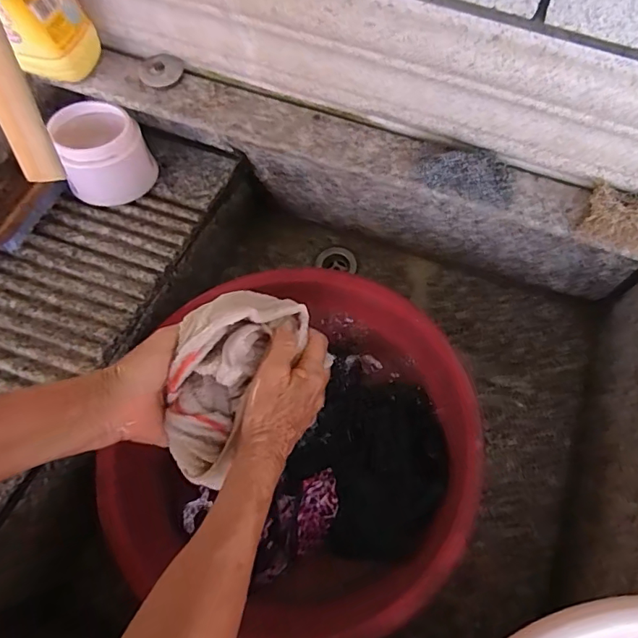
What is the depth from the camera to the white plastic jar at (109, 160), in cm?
55.6
